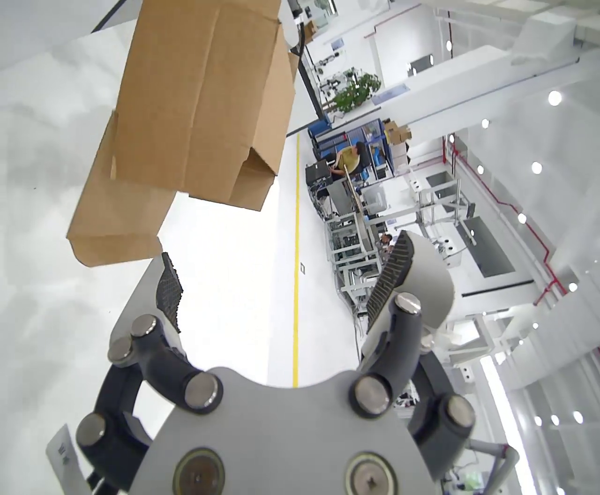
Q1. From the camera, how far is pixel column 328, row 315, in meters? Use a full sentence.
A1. Along the camera's viewing axis, pixel column 328, row 315 is 3.00 meters out.

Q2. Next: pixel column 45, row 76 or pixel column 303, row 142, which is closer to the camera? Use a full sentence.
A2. Between pixel column 303, row 142 and pixel column 45, row 76, the nearer to the camera turns out to be pixel column 45, row 76.

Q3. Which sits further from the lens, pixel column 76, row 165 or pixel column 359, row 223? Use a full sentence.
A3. Between pixel column 359, row 223 and pixel column 76, row 165, the object deeper in the scene is pixel column 359, row 223.

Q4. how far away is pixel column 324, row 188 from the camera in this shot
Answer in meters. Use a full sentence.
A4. Along the camera's viewing axis, pixel column 324, row 188 is 4.10 meters out.

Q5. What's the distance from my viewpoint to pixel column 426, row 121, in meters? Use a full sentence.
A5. The distance between the lens and pixel column 426, row 121 is 4.43 meters.

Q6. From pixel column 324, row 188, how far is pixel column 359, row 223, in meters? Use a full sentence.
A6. The real-world distance between pixel column 324, row 188 and pixel column 359, row 223 is approximately 0.91 meters.

